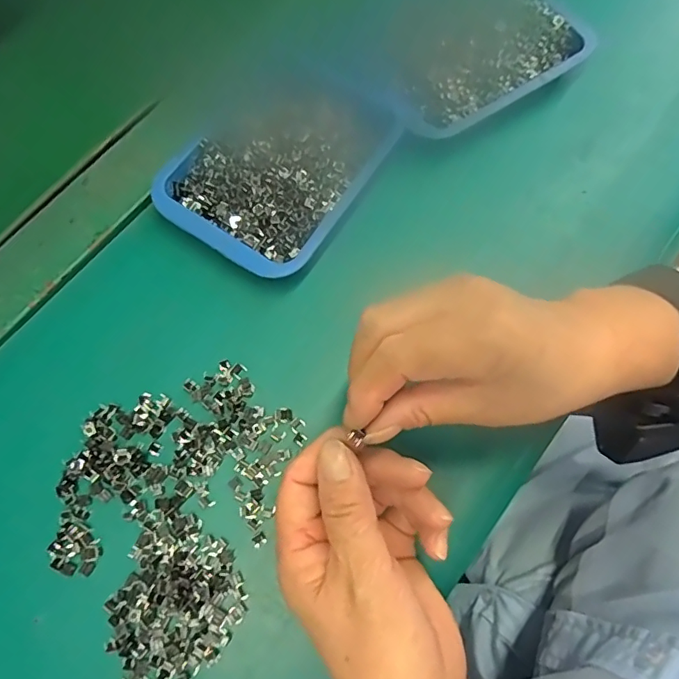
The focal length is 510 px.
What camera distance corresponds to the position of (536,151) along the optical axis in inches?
14.00

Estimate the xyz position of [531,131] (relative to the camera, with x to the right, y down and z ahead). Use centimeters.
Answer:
(13.5, -14.6, 35.9)

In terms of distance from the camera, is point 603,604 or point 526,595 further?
point 526,595

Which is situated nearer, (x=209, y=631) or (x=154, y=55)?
(x=209, y=631)

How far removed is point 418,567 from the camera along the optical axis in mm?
251

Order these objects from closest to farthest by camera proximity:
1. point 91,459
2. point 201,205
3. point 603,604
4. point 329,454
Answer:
point 329,454 < point 603,604 < point 91,459 < point 201,205

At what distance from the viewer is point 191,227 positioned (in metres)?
0.325

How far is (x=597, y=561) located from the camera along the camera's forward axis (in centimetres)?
28.6

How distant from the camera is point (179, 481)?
0.295 meters

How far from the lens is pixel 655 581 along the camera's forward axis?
0.782 ft

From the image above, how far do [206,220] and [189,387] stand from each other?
0.107m

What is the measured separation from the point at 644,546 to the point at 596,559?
1.50 inches

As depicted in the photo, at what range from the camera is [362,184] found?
336 millimetres

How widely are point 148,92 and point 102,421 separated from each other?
87.6cm

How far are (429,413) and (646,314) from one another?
0.119m

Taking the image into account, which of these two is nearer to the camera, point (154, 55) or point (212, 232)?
point (212, 232)

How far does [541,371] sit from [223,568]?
7.77 inches

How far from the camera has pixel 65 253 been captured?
335mm

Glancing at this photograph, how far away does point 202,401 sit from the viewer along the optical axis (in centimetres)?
31.0

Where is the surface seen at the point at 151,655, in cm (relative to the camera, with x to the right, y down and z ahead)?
(-9.8, 16.5, 26.6)

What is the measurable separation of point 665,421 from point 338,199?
0.739ft

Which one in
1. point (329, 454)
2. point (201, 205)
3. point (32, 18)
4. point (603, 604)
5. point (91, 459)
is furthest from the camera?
point (32, 18)

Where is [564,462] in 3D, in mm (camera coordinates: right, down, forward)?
(192, 105, 437)
